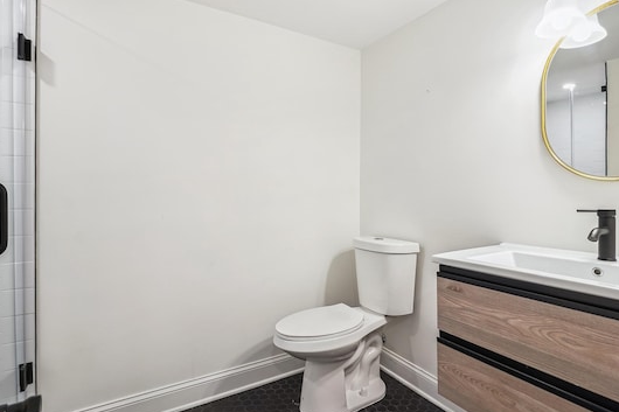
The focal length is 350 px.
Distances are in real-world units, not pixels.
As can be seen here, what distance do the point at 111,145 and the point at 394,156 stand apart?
5.13ft

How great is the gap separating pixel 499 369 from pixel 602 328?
0.36 metres

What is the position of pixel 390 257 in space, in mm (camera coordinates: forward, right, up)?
(1980, 461, -286)

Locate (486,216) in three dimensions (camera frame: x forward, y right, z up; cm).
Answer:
(167, 86, -5)

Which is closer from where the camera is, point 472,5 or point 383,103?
point 472,5

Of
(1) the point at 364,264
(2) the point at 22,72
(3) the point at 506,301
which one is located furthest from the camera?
(1) the point at 364,264

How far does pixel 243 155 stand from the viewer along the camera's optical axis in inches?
83.1

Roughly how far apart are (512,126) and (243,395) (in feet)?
6.57

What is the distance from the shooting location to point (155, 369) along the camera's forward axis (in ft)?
6.27

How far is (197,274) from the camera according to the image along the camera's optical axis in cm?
200

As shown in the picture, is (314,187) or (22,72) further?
(314,187)

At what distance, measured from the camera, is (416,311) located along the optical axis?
2069 millimetres

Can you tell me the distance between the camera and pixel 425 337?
2.00m

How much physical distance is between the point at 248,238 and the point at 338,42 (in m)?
1.45

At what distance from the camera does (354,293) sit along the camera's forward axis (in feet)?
8.32

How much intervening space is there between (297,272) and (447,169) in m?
1.13

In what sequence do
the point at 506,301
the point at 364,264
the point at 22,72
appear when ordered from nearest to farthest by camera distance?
the point at 506,301 < the point at 22,72 < the point at 364,264

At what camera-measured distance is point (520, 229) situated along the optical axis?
1522 millimetres

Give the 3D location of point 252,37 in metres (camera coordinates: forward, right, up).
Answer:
(2.12, -0.34, 1.02)

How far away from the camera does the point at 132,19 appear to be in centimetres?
181

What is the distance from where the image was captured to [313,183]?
236 centimetres

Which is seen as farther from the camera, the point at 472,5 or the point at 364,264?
the point at 364,264

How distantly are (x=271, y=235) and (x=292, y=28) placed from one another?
51.7 inches
